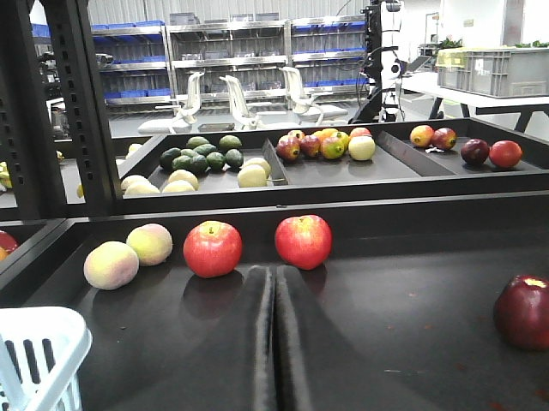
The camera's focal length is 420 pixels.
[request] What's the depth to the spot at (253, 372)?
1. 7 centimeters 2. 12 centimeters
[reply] 1
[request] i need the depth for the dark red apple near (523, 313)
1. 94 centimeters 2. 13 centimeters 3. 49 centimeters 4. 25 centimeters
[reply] 3
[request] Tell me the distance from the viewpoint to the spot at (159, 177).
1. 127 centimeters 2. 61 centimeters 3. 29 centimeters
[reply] 1
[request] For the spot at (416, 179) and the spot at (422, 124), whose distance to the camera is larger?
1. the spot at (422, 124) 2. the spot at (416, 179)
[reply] 1
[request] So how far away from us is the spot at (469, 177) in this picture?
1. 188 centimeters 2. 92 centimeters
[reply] 2
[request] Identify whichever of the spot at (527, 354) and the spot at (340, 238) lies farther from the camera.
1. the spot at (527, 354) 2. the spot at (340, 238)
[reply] 2
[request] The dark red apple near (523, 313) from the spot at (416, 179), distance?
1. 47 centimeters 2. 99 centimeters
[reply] 1
